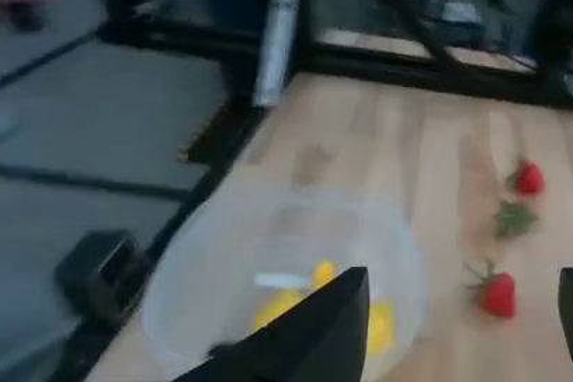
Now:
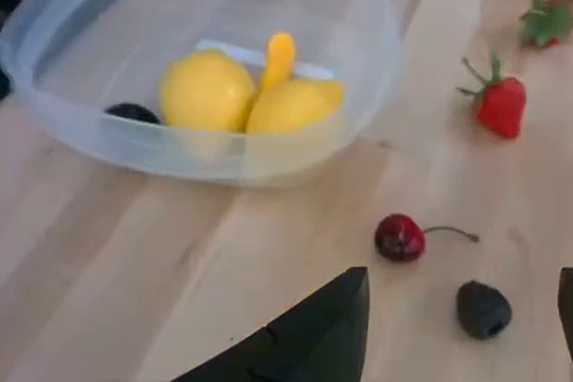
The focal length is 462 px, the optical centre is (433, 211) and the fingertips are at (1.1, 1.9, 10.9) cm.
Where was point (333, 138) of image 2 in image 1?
[395, 351]
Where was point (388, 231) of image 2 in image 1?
out of view
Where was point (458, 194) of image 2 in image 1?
[482, 373]
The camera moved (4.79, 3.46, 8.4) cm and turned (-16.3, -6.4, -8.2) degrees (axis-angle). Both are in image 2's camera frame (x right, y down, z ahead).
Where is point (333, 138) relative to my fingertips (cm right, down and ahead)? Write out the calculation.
In image 1: (395, 351)
Lens distortion: small
Corrected for the turn = (395, 351) rotated by (16.3, 6.4, 8.2) degrees = (438, 213)
Shift in x = 438 - 333 = 105 px
Pixels from centre = 438 - 433 = 5 px
Depth = (focal length · move right - pixels from centre · move ahead) / shift = (462 · 4.79 - 5 · 8.4) / 105 = (2212.98 - 42) / 105 = 2170.98 / 105 = 20.7 cm
Right of the camera = (x - centre x) · depth / focal length = (333 - 433) · 20.7 / 462 = -4.5 cm
Down from the camera = (y - centre y) · depth / focal length = (138 - 211) · 20.7 / 462 = -3.3 cm
From the fingertips = (right, down, depth) - fingertips = (-4.5, -3.3, 20.7) - (1.1, 1.9, 10.9) = (-5.6, -5.2, 9.8) cm
Would closing now pinch that exact spot? no
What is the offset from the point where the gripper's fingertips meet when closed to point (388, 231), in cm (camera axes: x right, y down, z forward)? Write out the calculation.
In image 1: out of view, so can't triangulate
Depth by eye ≈ 21.5 cm
Right of the camera = (x - centre x) · depth / focal length = (388 - 433) · 21.5 / 462 = -2.1 cm
Down from the camera = (y - centre y) · depth / focal length = (231 - 211) · 21.5 / 462 = 0.9 cm
From the fingertips = (right, down, depth) - fingertips = (-2.1, 0.9, 21.5) - (1.1, 1.9, 10.9) = (-3.2, -1.0, 10.6) cm
Would closing now pinch that exact spot? no
